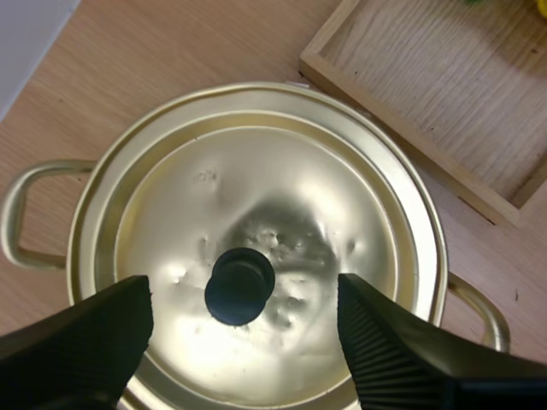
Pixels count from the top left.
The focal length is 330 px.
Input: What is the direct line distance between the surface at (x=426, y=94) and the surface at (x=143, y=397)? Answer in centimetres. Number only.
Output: 22.4
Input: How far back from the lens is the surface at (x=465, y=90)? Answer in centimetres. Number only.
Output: 19.7
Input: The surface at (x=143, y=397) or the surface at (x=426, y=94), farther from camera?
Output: surface at (x=426, y=94)
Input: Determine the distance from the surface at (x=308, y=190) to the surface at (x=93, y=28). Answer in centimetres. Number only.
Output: 19.2
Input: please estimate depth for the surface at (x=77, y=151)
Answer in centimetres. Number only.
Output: 22.6
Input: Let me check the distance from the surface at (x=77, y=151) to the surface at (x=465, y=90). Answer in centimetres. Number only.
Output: 25.3
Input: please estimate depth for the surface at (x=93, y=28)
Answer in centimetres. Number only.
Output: 22.0
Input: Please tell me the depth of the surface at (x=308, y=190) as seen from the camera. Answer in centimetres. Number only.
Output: 14.5
